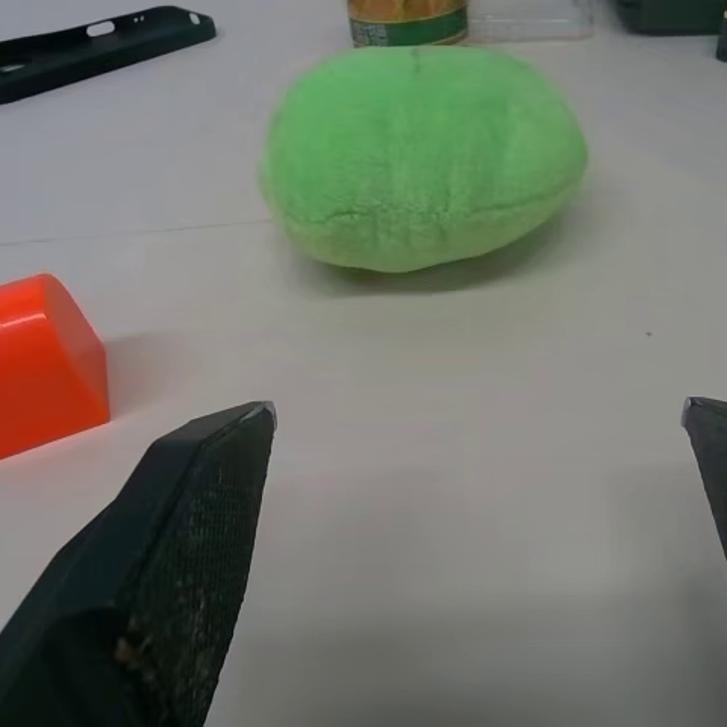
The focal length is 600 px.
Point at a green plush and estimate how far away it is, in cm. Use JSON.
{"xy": [421, 156], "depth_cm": 15.1}
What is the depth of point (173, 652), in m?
0.06
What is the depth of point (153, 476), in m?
0.07
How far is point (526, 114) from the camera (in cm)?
15.8
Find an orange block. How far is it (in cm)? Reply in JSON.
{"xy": [20, 367], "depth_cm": 13.4}
